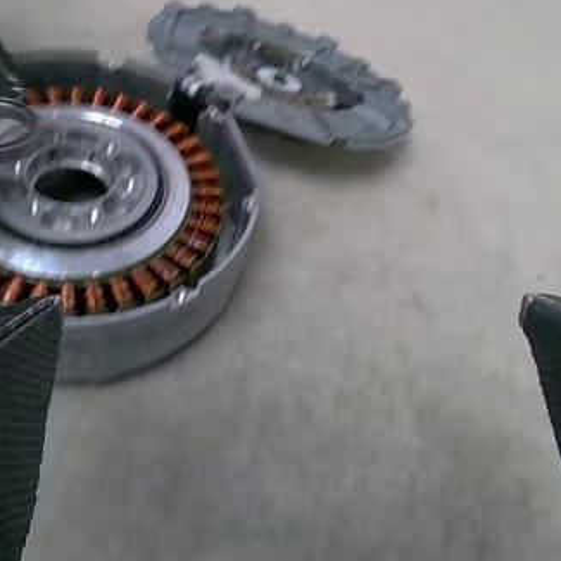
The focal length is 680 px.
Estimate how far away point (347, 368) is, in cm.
13.2
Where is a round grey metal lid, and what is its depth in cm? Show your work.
Pixel: (285, 80)
Endpoints: (149, 30), (411, 123)
Span in the image = √((411 - 149)² + (123 - 30)²) = 278 px
True span ≈ 6.7 cm
Depth = focal length × true span / span in the image = 680 × 6.7 / 278 = 16.4 cm
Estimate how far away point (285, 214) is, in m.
0.158
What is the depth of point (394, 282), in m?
0.150
